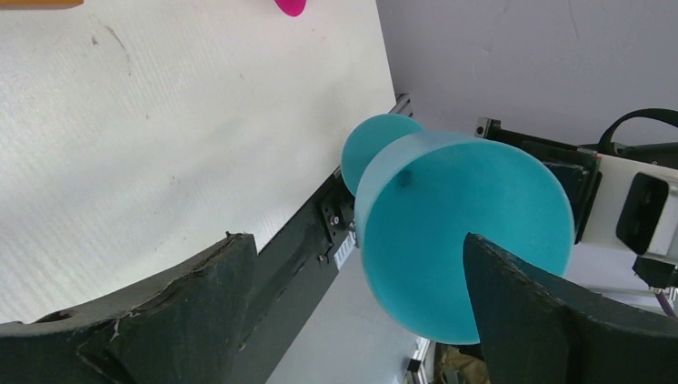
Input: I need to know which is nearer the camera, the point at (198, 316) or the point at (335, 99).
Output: The point at (198, 316).
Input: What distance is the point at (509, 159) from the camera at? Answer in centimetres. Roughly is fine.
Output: 16 cm.
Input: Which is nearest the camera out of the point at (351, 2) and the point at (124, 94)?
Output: The point at (124, 94).
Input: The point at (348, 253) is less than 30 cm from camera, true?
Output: No.
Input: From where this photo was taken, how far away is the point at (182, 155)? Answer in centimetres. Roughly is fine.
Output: 35 cm.
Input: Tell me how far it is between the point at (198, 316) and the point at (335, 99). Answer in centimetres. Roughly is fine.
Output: 50 cm.
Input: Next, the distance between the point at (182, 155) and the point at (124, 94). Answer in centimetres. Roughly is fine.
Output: 7 cm.
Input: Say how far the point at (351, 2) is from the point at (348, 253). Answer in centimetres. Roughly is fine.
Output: 39 cm.
